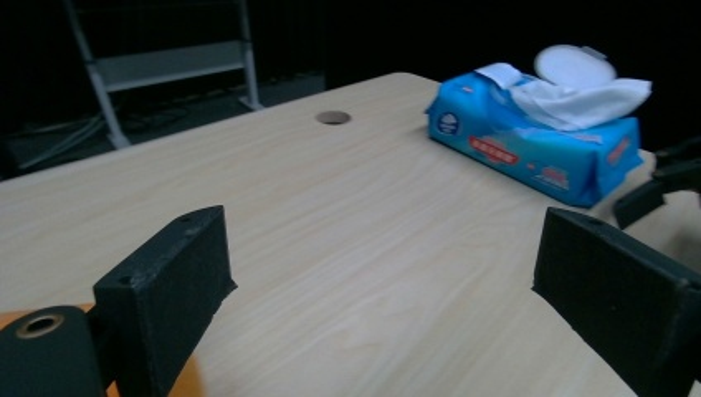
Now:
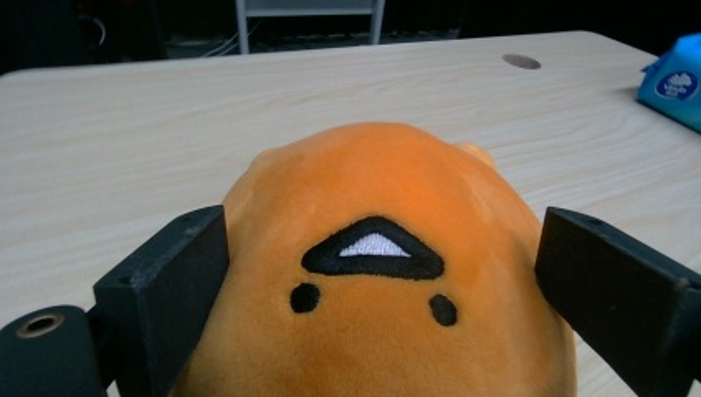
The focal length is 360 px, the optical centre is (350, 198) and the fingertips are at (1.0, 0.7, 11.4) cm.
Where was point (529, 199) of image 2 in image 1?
[324, 266]
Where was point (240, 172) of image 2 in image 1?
out of view
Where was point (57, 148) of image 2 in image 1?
out of view
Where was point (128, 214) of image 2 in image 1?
out of view
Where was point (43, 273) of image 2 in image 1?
out of view
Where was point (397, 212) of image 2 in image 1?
out of view
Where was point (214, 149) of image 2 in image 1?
out of view
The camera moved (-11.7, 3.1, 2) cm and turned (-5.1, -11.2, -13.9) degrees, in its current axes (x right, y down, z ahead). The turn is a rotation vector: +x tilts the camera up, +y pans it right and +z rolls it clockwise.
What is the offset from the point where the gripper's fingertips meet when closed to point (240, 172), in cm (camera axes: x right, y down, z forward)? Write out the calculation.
In image 1: out of view, so can't triangulate
Estimated depth ≈ 24.9 cm
Right of the camera = (x - centre x) * depth / focal length = (240 - 350) * 24.9 / 360 = -7.6 cm
Down from the camera = (y - centre y) * depth / focal length = (172 - 198) * 24.9 / 360 = -1.8 cm
From the fingertips = (right, down, depth) - fingertips = (-7.6, -1.8, 24.9) - (1.0, 0.7, 11.4) = (-8.6, -2.5, 13.5) cm
Would the fingertips close on that exact spot? no
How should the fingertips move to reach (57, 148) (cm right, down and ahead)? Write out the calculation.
In image 1: out of view, so can't triangulate
Estimated depth ≈ 25.0 cm
Right of the camera ≈ -20.6 cm
Down from the camera ≈ -3.6 cm
From the fingertips = (right, down, depth) - fingertips = (-20.6, -3.6, 25.0) - (1.0, 0.7, 11.4) = (-21.6, -4.3, 13.6) cm
Would the fingertips close on that exact spot? no
